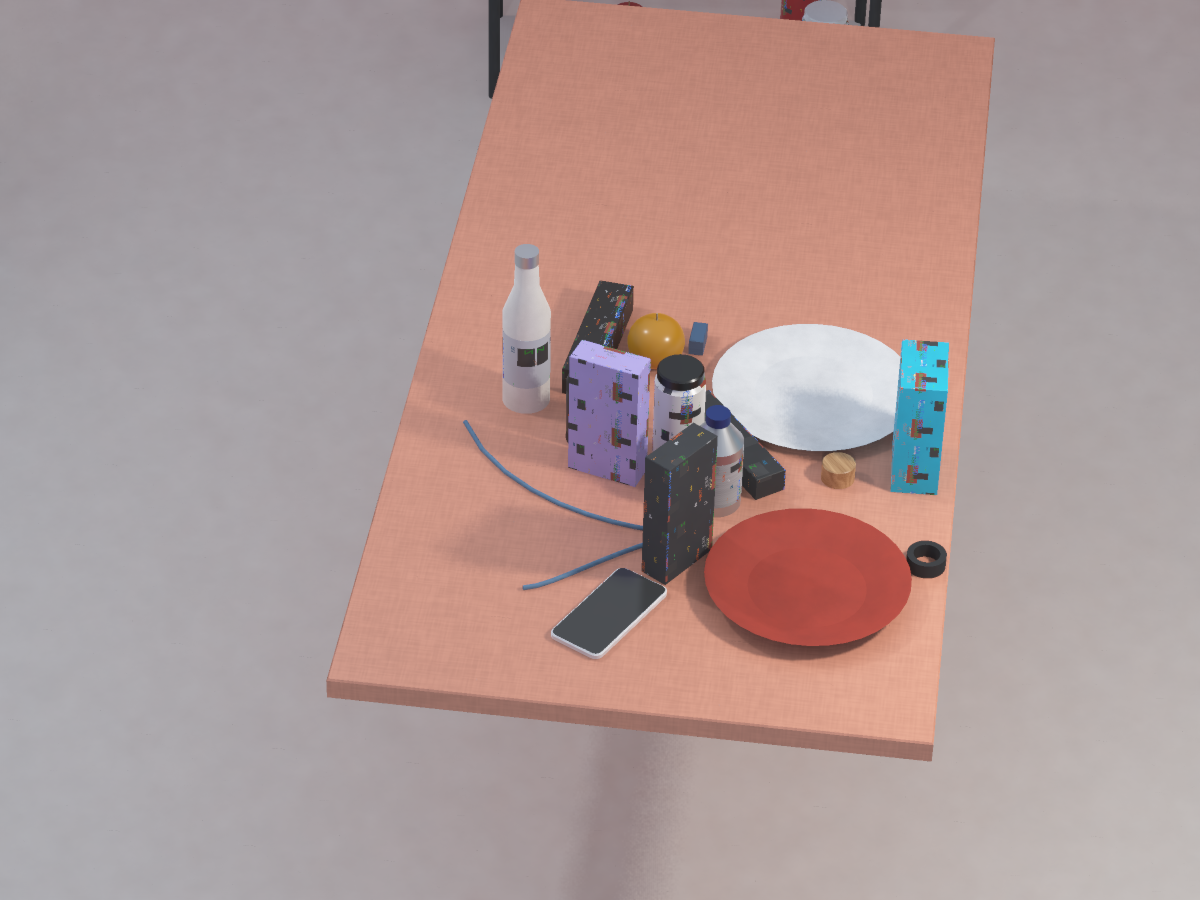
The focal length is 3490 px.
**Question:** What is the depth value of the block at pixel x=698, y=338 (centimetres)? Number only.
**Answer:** 448

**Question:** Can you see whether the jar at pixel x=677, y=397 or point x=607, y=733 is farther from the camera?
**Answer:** point x=607, y=733

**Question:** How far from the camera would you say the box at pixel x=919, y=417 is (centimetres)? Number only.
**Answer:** 421

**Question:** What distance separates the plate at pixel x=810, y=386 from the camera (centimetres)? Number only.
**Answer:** 444

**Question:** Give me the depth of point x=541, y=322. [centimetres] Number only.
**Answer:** 431

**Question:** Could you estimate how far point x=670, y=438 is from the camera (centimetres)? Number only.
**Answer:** 428

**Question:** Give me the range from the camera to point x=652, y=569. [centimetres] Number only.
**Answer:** 414

